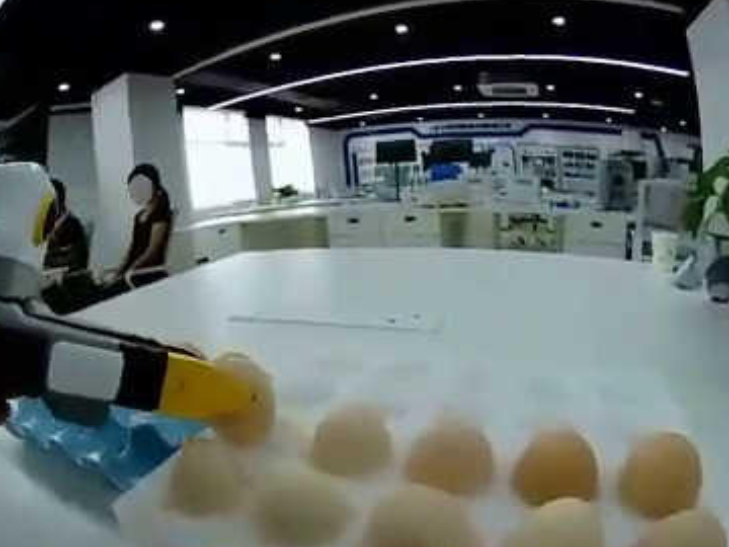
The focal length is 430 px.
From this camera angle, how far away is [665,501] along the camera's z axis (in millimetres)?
131

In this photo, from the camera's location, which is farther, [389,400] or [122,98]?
[122,98]

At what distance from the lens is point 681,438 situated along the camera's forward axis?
0.482 ft

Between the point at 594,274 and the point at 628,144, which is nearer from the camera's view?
the point at 594,274

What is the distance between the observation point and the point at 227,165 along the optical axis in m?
5.86

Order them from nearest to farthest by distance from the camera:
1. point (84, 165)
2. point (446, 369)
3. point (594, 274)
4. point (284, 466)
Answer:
1. point (284, 466)
2. point (446, 369)
3. point (594, 274)
4. point (84, 165)

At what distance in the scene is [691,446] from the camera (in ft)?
0.46

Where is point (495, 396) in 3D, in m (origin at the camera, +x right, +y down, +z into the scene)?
(0.085, 0.076, 0.259)

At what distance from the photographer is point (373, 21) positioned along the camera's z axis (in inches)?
158.86

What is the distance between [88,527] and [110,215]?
15.623 feet

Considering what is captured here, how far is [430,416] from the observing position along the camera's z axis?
240mm

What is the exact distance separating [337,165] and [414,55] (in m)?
2.21

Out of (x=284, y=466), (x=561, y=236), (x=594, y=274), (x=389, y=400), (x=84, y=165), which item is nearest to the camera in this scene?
(x=284, y=466)

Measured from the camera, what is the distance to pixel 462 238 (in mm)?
3290

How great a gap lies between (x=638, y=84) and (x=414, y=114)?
11.727 feet

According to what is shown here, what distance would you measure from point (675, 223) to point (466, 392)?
2.75m

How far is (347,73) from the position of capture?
5310mm

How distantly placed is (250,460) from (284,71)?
19.989ft

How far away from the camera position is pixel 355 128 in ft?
21.26

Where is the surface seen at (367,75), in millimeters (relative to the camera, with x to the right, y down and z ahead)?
(82, -2940, 5840)

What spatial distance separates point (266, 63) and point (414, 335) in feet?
18.14

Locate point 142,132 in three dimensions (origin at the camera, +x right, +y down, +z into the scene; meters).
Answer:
(-2.285, -1.613, 3.963)

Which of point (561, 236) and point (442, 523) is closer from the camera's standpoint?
point (442, 523)
